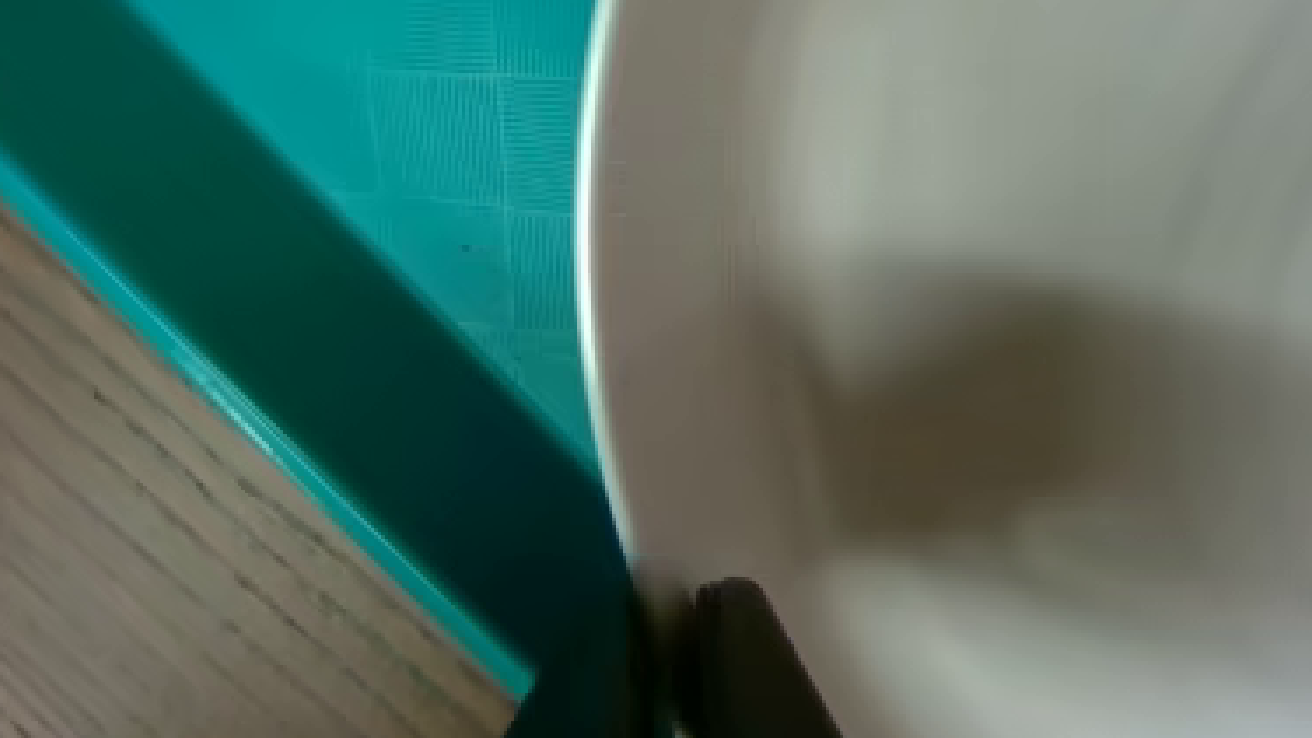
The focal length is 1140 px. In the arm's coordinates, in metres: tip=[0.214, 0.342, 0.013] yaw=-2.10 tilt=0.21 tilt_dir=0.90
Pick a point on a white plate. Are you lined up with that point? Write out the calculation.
White plate: pixel (1191, 166)
Spot straight below the gripper: (713, 495)
Gap right in the picture ≈ 0.037 m
Gap up in the picture ≈ 0.039 m
Picture right, in the arm's axes = (cos(yaw), sin(yaw)) = (cos(-2.10), sin(-2.10)) = (-0.505, -0.863)
Picture up, in the arm's axes = (-sin(yaw), cos(yaw)) = (0.863, -0.505)
Move = gap right × picture right + gap up × picture up = 0.037 × (-0.505, -0.863) + 0.039 × (0.863, -0.505) = (0.015, -0.052) m
Target = tip + move = (0.214, 0.342) + (0.015, -0.052) = (0.229, 0.290) m
Length of the move = √(0.015² + (-0.052)²) = 0.054 m
Lined up (within 0.02 m)? 0.054 ≥ 0.02, so no
